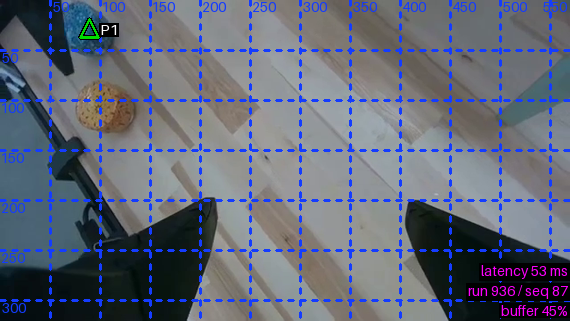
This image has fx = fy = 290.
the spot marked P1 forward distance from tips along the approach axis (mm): 311
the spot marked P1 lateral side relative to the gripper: left
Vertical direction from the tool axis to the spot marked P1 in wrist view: up
